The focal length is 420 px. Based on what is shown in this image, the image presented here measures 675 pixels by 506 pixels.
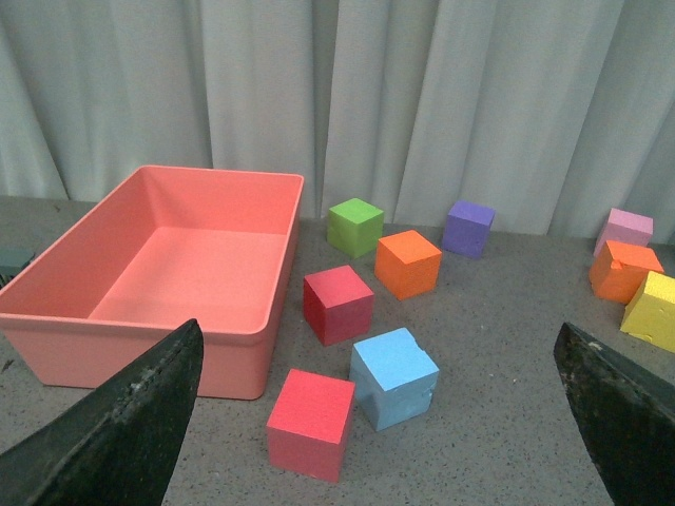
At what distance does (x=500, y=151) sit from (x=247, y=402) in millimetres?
514

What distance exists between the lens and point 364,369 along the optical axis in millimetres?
378

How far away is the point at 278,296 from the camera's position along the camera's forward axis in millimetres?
433

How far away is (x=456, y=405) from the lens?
415 millimetres

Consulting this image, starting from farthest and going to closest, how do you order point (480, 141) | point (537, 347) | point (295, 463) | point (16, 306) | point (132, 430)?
point (480, 141), point (537, 347), point (16, 306), point (295, 463), point (132, 430)

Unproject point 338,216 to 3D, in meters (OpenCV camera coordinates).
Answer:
(0.002, -0.063, 0.620)

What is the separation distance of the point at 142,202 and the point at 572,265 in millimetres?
650

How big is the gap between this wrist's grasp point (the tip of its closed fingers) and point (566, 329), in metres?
0.043

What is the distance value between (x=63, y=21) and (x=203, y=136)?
23.6cm

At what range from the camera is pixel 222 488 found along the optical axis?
0.334 metres

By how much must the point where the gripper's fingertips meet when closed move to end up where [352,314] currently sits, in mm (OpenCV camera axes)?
(7, 42, 362)

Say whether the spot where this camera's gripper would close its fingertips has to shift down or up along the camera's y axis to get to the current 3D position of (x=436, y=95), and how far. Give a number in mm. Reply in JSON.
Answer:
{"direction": "up", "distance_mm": 250}

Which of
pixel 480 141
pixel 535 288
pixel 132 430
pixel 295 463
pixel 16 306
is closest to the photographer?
pixel 132 430

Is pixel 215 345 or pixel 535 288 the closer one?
pixel 215 345

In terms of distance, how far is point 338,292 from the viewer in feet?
1.506

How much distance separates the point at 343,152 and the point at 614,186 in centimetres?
43.0

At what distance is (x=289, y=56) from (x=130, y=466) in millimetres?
600

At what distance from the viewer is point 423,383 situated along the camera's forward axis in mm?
372

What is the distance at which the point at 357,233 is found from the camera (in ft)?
1.977

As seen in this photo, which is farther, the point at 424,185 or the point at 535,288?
the point at 424,185

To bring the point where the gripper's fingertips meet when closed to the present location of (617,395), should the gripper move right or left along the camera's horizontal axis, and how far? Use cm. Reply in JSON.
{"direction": "right", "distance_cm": 4.3}

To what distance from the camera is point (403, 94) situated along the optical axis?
0.622 meters

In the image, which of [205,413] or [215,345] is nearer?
[215,345]

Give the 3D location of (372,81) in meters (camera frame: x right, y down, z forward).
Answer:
(0.051, -0.251, 0.593)

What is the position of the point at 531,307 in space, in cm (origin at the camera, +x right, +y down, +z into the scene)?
(25.6, 6.3, 55.2)

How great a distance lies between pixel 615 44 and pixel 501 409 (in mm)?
524

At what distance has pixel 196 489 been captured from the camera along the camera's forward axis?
13.08 inches
